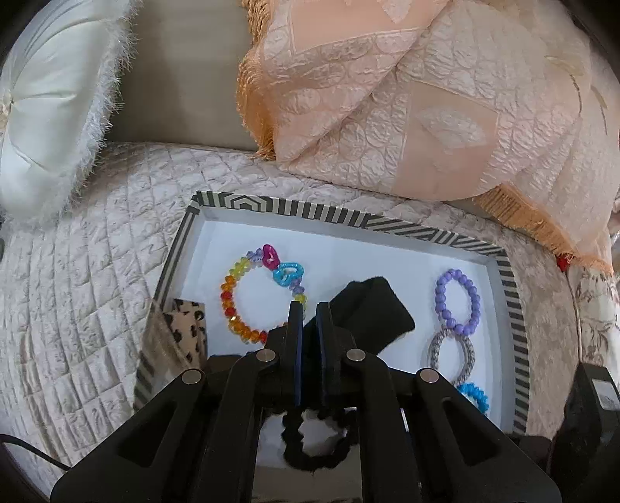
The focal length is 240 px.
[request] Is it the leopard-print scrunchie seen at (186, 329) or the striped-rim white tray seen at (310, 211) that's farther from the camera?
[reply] striped-rim white tray
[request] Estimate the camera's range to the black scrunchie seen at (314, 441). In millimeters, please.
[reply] 129
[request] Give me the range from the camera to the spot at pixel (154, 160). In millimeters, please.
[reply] 256
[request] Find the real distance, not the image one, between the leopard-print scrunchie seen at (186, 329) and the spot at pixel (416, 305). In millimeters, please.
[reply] 182
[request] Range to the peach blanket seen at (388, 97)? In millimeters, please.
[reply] 191
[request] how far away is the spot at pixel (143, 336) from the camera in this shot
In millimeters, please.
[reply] 116
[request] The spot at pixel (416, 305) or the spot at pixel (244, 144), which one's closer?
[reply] spot at pixel (416, 305)
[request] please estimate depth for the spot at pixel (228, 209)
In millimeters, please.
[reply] 194
